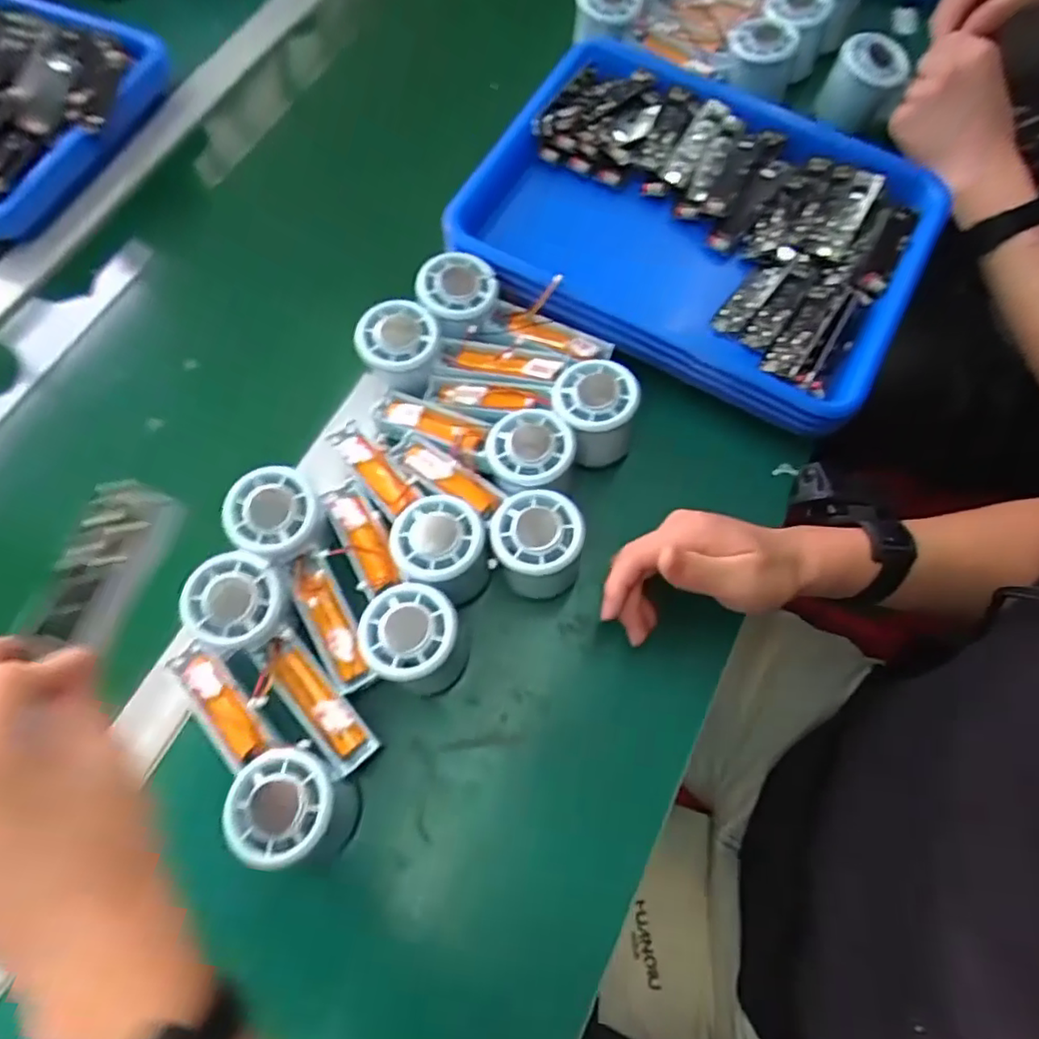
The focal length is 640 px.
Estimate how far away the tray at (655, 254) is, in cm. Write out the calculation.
Edges: (498, 140), (897, 331)
Actual size ≈ 35.1 cm
Size in the image = √((897 − 498)² + (331 − 140)²) = 442 px
Distance from the camera = focal length × actual size / size in the image = 640 × 35.1 / 442 = 50.8 cm
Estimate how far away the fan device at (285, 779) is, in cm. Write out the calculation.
Edges: (169, 667), (351, 837)
Actual size ≈ 14.7 cm
Size in the image = √((351 − 169)² + (837 − 667)²) = 249 px
Distance from the camera = focal length × actual size / size in the image = 640 × 14.7 / 249 = 37.8 cm
